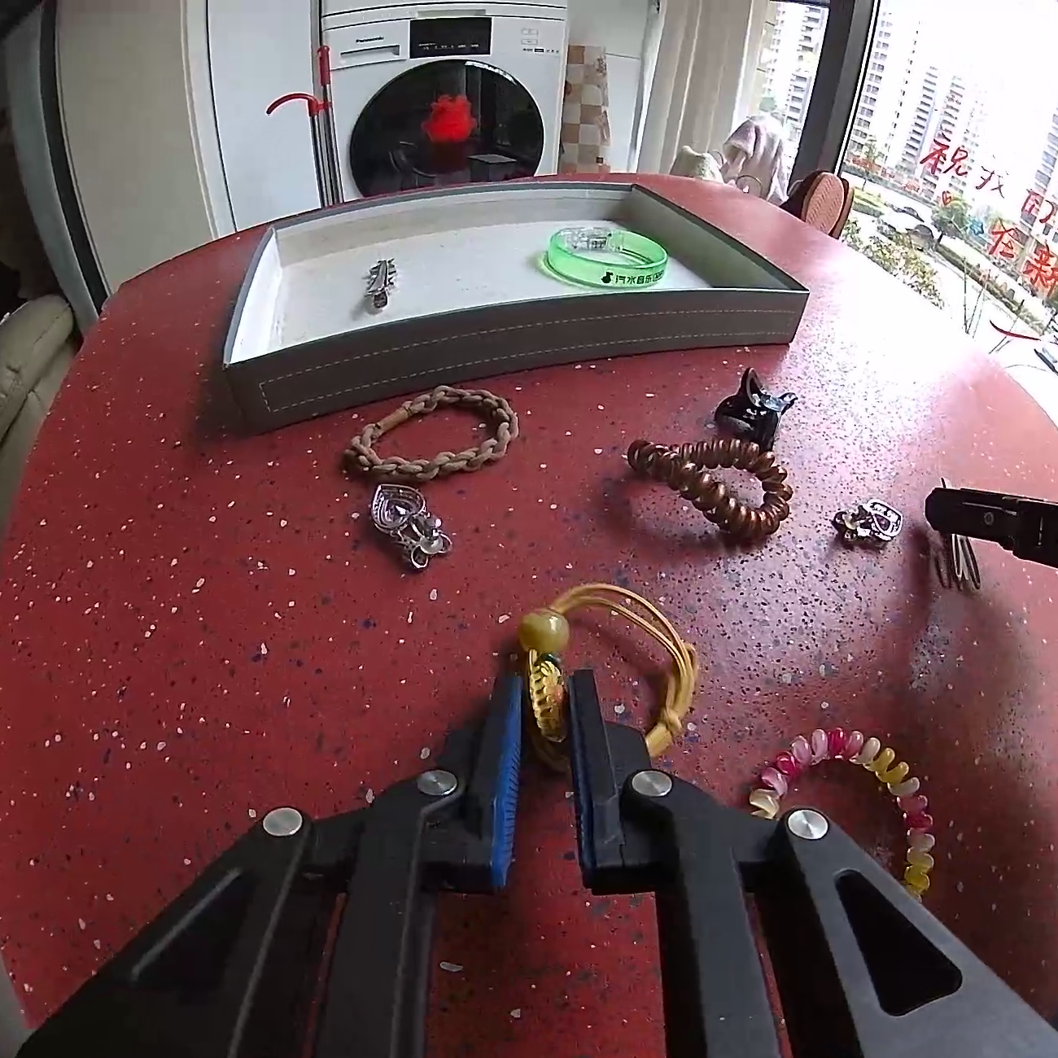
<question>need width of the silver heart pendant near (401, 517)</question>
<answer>approx. 0.016 m</answer>
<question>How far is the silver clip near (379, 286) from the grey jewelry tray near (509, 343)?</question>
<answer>approx. 0.104 m</answer>
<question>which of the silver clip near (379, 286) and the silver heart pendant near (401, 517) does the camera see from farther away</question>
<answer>the silver clip</answer>
